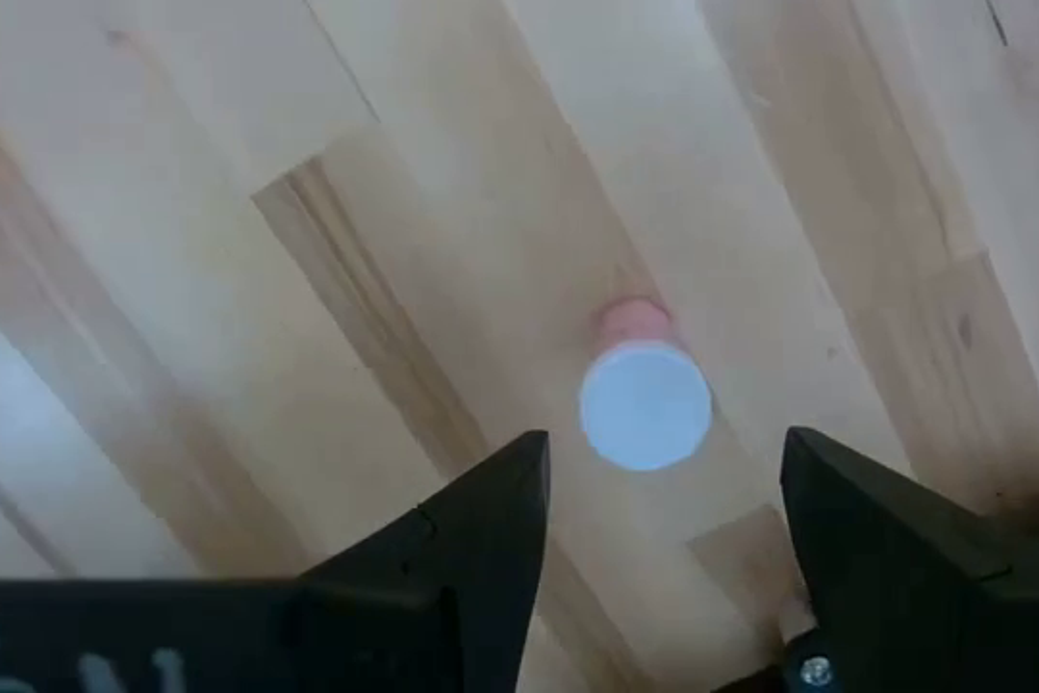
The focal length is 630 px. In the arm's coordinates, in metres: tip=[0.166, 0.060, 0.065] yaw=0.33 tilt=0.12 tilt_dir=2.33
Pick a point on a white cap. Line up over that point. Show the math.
White cap: at (645, 401)
Where the gripper would land: (668, 416)
Gap right in the image ≈ -0.005 m
Gap up in the image ≈ 0.003 m
Image right, in the arm's axes = (cos(yaw), sin(yaw)) = (cos(0.33), sin(0.33)) = (0.946, 0.324)
Image up, in the arm's axes = (-sin(yaw), cos(yaw)) = (-0.324, 0.946)
Move = gap right * image right + gap up * image up = -0.005 * (0.946, 0.324) + 0.003 * (-0.324, 0.946) = (-0.006, 0.001) m
Goal = tip + move = (0.166, 0.060) + (-0.006, 0.001) = (0.160, 0.061) m
Length of the move = sqrt((-0.006)^2 + 0.001^2) = 0.006 m
Already lined up (within 0.02 m)? 0.006 < 0.02, so yes
